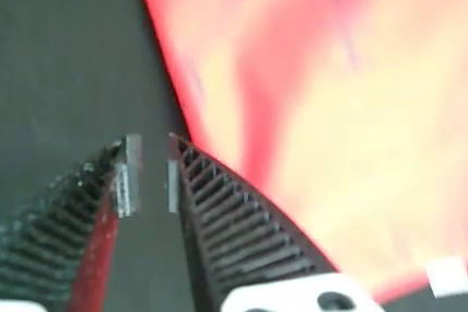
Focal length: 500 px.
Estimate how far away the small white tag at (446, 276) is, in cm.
22.4
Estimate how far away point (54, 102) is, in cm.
20.4
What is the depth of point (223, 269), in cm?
8.7
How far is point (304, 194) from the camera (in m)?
0.21
